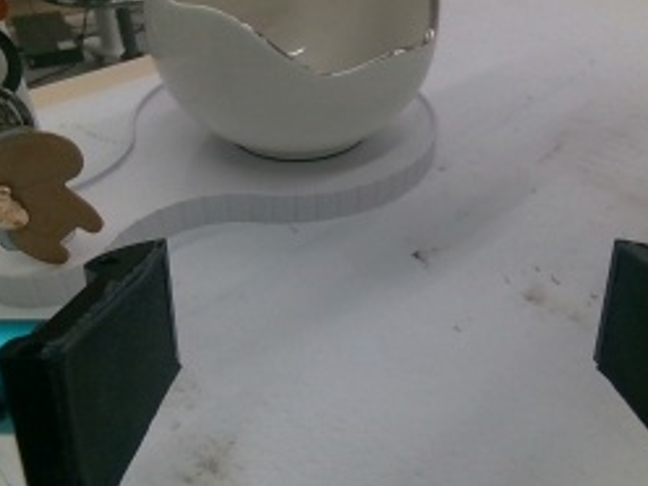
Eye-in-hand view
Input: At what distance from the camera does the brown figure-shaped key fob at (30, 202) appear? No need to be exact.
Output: Roughly 20 cm from the viewpoint.
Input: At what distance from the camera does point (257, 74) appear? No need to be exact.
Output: Roughly 23 cm from the viewpoint.
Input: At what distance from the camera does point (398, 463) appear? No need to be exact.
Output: Roughly 17 cm from the viewpoint.
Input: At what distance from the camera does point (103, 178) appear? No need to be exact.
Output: Roughly 27 cm from the viewpoint.
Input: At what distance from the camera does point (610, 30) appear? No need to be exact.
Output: Roughly 54 cm from the viewpoint.
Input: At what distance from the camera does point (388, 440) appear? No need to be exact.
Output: Roughly 18 cm from the viewpoint.
